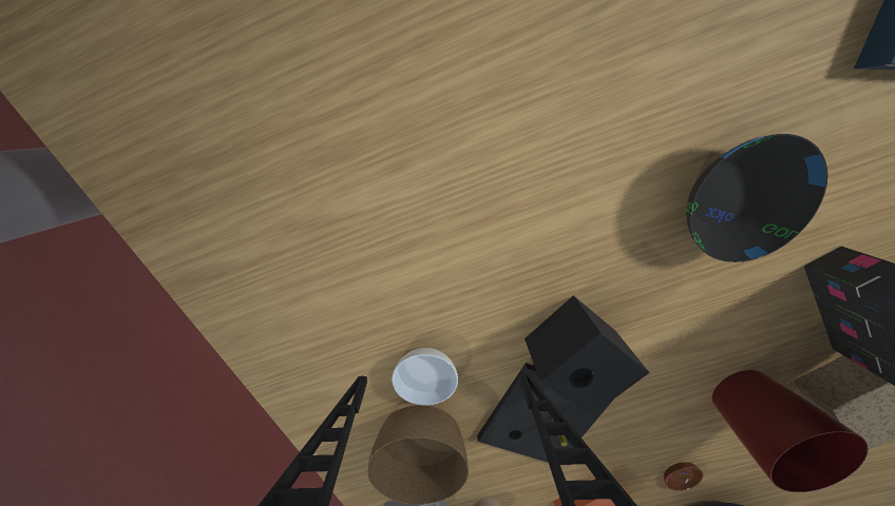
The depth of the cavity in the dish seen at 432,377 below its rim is 16 mm.
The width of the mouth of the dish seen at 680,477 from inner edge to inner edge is 48 mm.
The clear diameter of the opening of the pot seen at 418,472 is 119 mm.
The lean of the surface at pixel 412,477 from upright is 11 deg.
